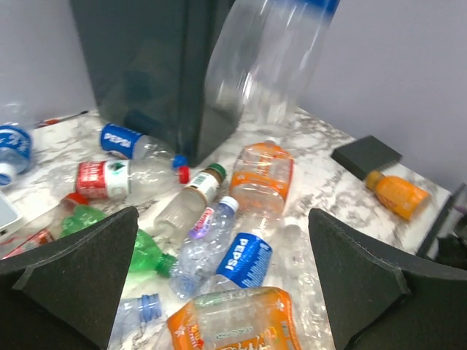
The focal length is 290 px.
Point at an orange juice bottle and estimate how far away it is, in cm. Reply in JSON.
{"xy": [398, 195], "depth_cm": 56.1}
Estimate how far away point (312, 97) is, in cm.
86.5
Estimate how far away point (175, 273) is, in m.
0.372
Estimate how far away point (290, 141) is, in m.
0.723
